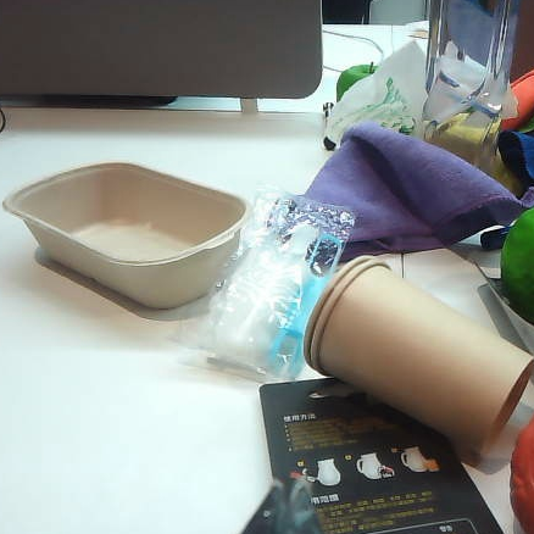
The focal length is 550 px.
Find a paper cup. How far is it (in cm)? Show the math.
Position in the image: (422, 352)
Endpoints: (396, 409), (457, 312)
Span in pixels = √((457 − 396)² + (409 − 312)²) = 115 px
Physical span ≈ 5.7 cm
Depth = focal length × physical span / span in pixels = 550 × 5.7 / 115 = 27.3 cm
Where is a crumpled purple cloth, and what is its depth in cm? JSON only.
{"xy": [407, 190], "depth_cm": 44.4}
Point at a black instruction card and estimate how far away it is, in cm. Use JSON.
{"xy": [377, 483], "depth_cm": 25.4}
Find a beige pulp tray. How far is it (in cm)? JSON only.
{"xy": [127, 229], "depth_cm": 47.3}
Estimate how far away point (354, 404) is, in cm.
30.3
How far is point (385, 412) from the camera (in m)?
0.297
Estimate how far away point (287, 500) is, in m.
0.245
